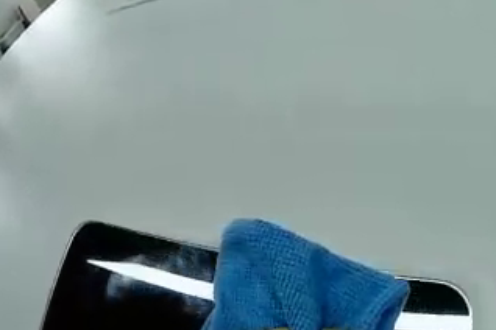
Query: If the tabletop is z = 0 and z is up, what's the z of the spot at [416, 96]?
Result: 0.000 metres.
